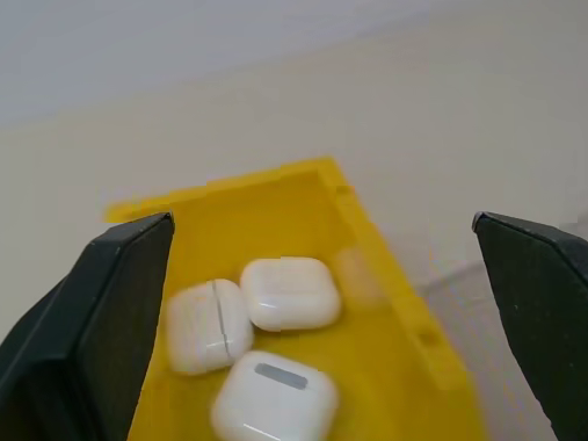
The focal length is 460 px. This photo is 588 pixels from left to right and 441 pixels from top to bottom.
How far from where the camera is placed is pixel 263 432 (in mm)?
183

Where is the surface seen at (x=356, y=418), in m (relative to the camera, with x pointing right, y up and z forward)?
(0.027, -0.086, 0.201)

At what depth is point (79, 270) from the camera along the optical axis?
0.228 feet

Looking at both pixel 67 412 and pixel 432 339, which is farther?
pixel 432 339

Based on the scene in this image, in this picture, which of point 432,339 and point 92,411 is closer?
point 92,411

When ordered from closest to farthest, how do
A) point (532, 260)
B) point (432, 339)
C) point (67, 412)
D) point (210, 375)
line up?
point (67, 412) < point (532, 260) < point (432, 339) < point (210, 375)

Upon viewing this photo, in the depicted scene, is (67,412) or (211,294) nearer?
(67,412)

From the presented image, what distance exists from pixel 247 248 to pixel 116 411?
175 mm

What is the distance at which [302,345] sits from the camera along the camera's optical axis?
9.03 inches

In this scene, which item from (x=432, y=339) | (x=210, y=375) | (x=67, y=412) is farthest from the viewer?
(x=210, y=375)

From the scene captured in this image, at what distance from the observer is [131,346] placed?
0.074 meters

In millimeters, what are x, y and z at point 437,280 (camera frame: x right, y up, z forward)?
(81, -34, 262)

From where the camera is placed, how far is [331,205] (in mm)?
208

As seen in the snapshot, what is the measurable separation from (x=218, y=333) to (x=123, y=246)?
0.152 m

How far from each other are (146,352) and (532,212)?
0.285 metres

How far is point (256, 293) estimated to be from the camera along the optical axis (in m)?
0.227

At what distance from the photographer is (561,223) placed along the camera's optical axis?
29.1 cm

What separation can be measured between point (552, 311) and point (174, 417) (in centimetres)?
17.8

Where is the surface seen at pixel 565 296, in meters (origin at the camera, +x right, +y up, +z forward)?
(0.043, -0.012, 0.074)

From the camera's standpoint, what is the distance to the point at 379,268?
0.171 metres

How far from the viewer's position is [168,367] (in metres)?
0.218

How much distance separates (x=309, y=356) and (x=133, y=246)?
16.5 cm

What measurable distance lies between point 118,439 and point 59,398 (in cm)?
1.5
